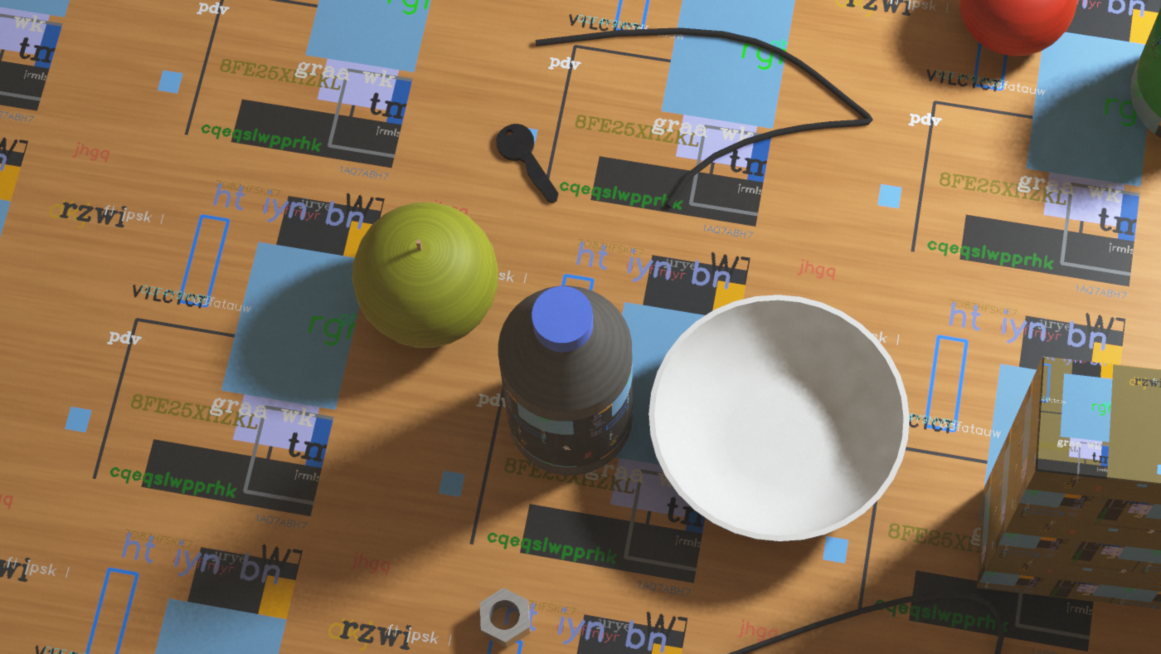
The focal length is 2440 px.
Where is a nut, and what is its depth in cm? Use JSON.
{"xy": [500, 602], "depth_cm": 129.7}
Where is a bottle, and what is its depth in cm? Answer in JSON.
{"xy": [567, 379], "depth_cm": 122.2}
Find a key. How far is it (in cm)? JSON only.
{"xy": [522, 152], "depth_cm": 139.9}
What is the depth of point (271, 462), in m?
1.339
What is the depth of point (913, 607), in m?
1.302
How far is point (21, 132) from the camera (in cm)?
141.5
